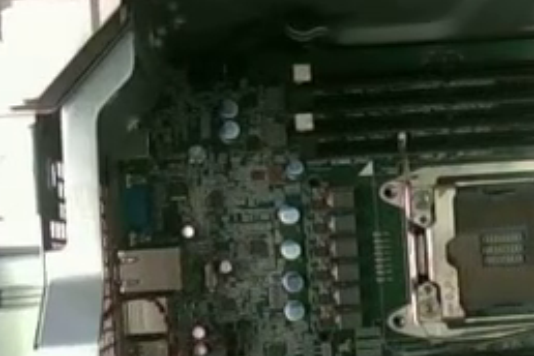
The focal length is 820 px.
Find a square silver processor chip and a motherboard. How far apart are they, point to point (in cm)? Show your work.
Square silver processor chip: pixel (501, 232), depth ≈ 35.3 cm
Motherboard: pixel (475, 305), depth ≈ 35.2 cm
Difference in the image plane ≈ 3.3 cm
Depth difference = 35.3 − 35.2 = 0.1 cm
Straight-line distance = √(difference in the image plane² + depth difference²) = √(3.3² + 0.1²) = 3.3 cm
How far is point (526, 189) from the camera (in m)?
0.352
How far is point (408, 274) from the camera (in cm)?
35.2
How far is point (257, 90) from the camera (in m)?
0.354
